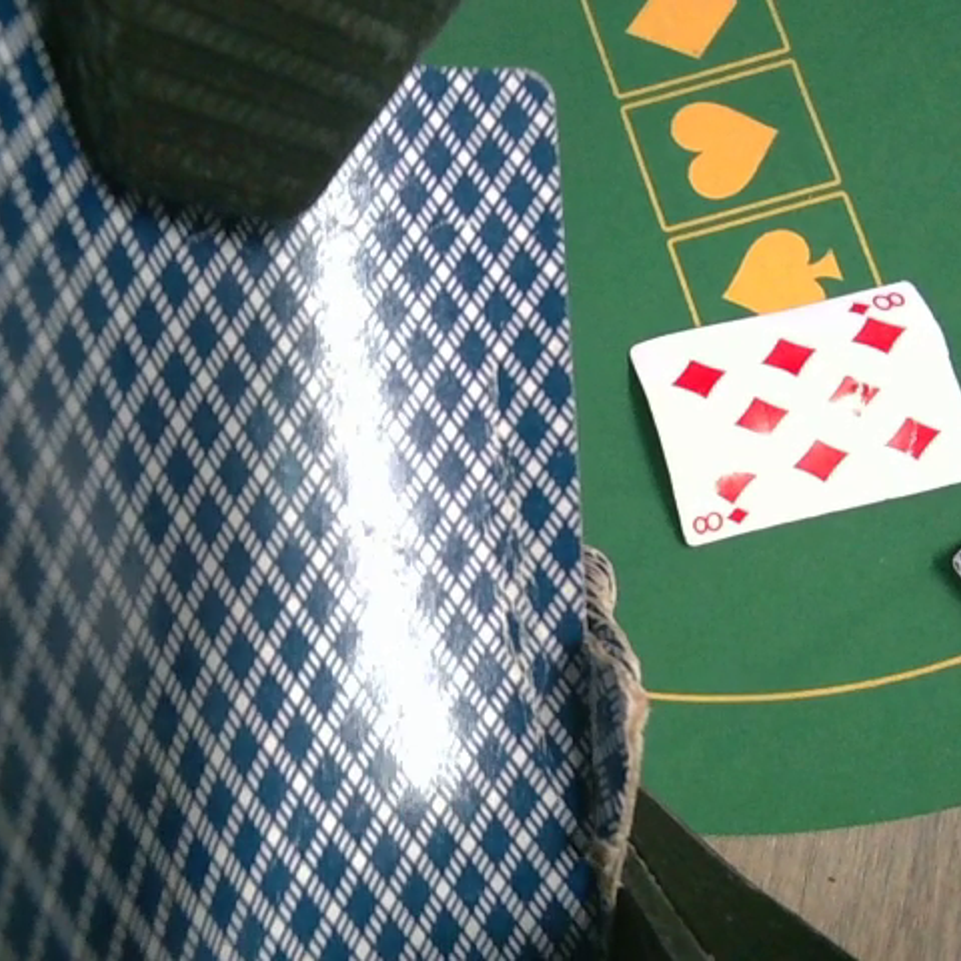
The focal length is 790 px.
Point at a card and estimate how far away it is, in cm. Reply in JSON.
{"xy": [823, 409], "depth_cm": 21.8}
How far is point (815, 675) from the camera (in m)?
0.216
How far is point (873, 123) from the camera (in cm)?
23.4
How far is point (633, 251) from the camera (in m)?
0.234
